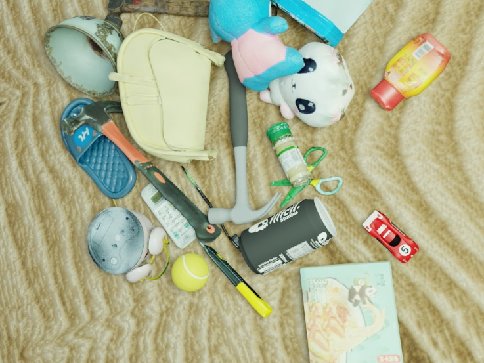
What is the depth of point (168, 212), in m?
1.071
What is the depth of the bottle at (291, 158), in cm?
101.1
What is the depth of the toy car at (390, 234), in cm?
96.0
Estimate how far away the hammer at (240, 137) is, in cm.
105.0
